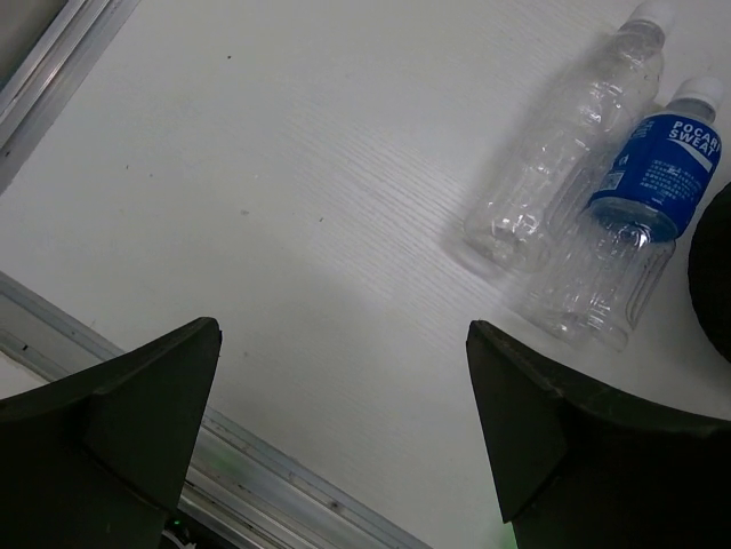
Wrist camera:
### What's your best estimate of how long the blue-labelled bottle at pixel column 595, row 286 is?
around 210 millimetres

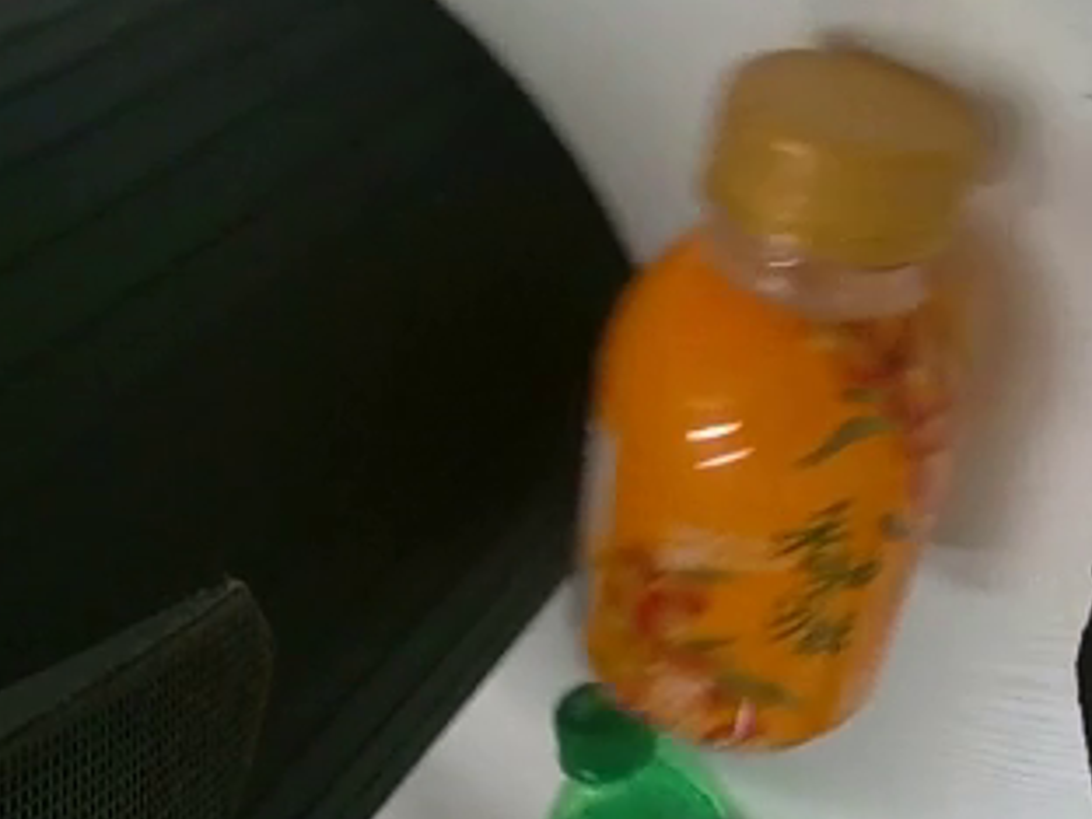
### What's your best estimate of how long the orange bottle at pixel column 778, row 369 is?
around 121 millimetres

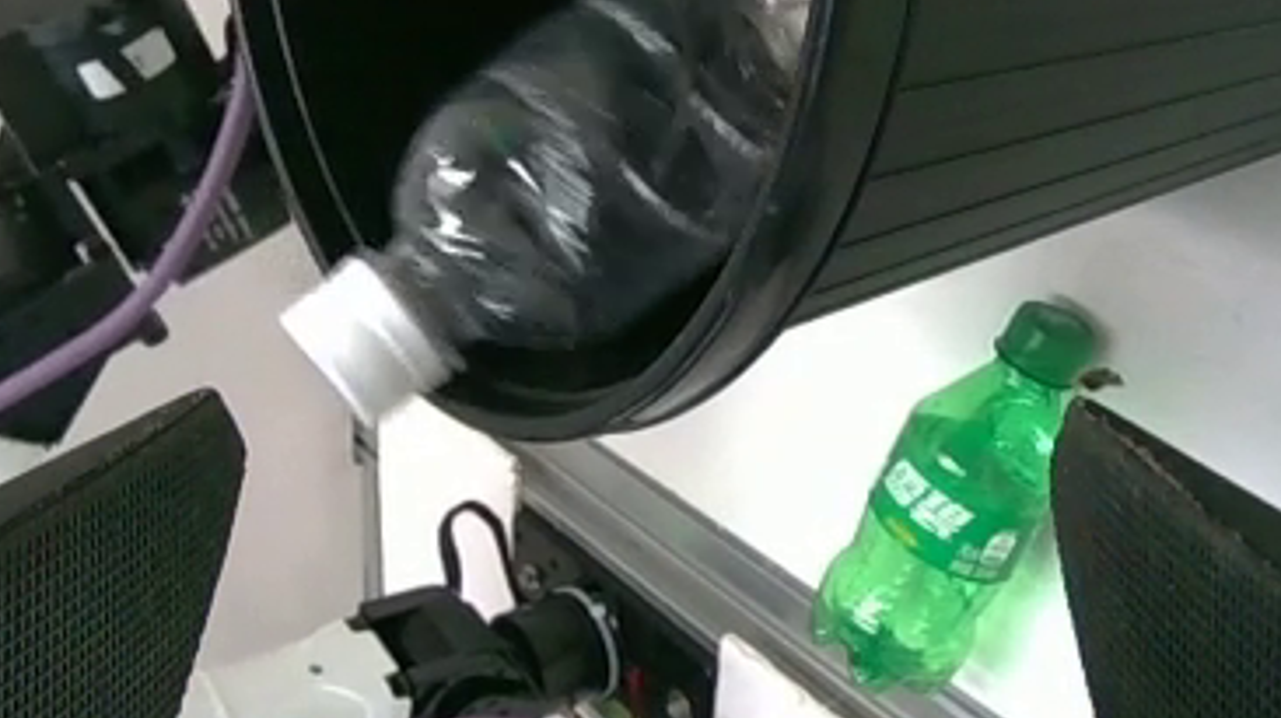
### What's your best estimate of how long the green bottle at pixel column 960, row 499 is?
around 165 millimetres

